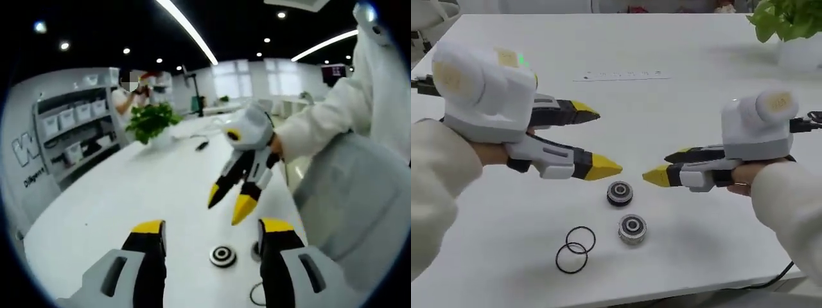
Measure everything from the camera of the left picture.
### Depth of the dark wheel at (223, 255) from the viewer?
About 176 millimetres

### Which lies at the greater depth: the spot at (261, 161) or the spot at (156, 161)?
The spot at (156, 161)

### quick q: the spot at (268, 87) under 2000 millimetres from the cam?
Nope

### Hey, which is nearer the camera, the spot at (169, 134) or the spot at (230, 238)?
The spot at (230, 238)

### What's the z-distance of the spot at (308, 78) from the camera?
About 3495 millimetres

### Tell me how far into the scene the spot at (219, 199) sits, measured from the camera.
About 241 millimetres

### The dark wheel at (223, 255) and the spot at (268, 87): distance?
About 5164 millimetres

